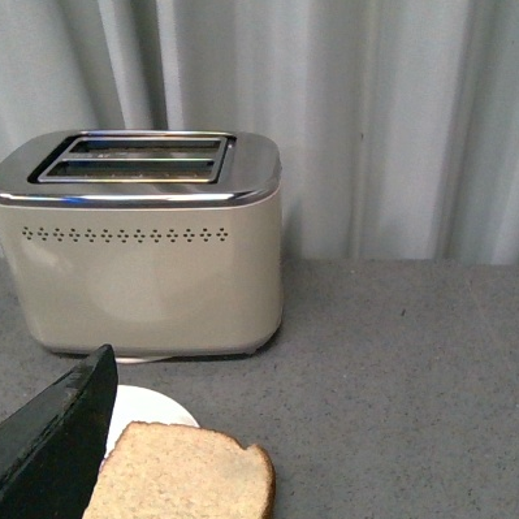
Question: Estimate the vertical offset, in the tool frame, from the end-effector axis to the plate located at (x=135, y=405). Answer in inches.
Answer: 10.6in down

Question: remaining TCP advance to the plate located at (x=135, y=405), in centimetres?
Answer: approx. 23.6cm

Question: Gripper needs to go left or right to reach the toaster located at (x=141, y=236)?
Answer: left

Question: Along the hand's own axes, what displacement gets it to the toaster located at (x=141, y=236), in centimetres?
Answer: 11.9cm left; 13.6cm down; 29.0cm forward

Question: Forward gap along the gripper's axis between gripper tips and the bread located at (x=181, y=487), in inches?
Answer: approx. 5.9in

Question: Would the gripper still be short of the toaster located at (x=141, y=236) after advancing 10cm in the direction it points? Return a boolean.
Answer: true

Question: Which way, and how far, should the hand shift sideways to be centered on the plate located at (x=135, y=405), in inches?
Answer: 5.1in left

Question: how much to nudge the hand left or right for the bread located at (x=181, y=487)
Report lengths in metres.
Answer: 0.075m left

